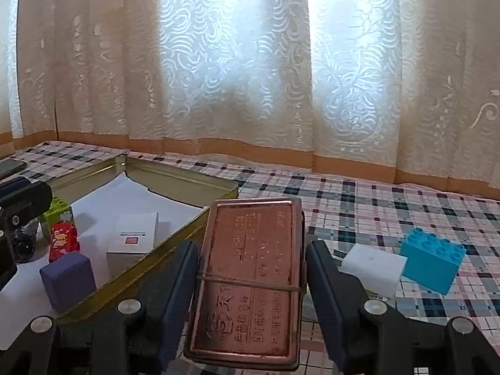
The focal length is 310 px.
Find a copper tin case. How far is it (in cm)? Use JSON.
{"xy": [249, 277], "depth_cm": 11.3}
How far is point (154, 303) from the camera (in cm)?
8.0
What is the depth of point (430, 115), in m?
0.436
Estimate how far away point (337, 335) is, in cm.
7.2
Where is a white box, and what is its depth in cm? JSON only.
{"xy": [134, 242], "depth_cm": 24.9}
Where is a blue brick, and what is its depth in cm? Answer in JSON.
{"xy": [433, 259], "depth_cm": 23.5}
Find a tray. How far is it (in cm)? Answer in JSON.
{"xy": [167, 182], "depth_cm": 38.9}
